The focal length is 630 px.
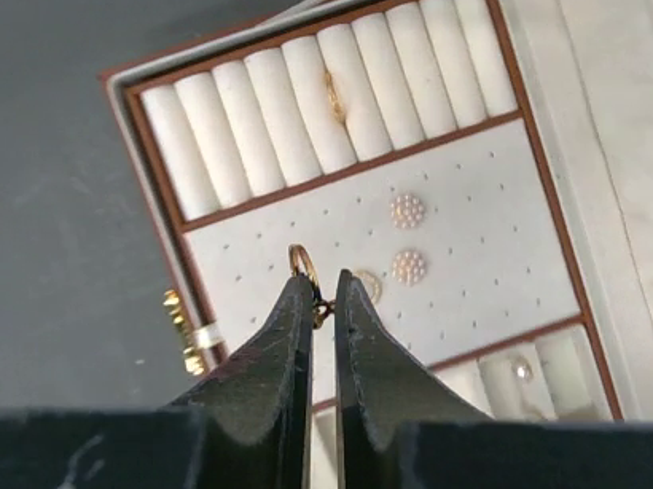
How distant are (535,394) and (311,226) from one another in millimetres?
124

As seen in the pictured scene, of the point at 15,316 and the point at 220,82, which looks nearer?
the point at 220,82

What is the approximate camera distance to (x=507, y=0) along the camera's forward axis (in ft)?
0.811

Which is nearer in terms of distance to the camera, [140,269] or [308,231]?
[308,231]

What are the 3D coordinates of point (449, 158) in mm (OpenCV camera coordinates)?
(51, -36, 256)

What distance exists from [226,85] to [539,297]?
0.518ft

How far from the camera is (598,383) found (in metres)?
0.272

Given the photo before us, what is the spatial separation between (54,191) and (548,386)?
0.841 ft

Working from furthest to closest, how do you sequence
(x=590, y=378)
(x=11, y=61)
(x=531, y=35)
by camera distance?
(x=11, y=61), (x=590, y=378), (x=531, y=35)

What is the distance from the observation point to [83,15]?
30.7cm

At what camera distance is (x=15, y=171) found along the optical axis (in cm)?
31.8

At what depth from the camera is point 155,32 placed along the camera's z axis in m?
0.308

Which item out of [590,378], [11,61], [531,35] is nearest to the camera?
[531,35]

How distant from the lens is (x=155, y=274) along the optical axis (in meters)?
0.326

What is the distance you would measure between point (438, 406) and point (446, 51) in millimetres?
204

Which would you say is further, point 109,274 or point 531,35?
point 109,274

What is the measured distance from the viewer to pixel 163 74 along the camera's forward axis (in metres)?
0.255

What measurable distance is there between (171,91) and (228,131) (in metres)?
0.028

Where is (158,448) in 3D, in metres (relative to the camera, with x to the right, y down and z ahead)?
(-0.009, 0.011, 0.033)

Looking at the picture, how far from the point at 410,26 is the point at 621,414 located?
0.191m

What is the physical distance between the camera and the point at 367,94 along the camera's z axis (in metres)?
0.253

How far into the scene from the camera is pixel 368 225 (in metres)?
0.260

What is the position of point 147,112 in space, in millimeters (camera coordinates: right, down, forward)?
(-73, -54, 255)
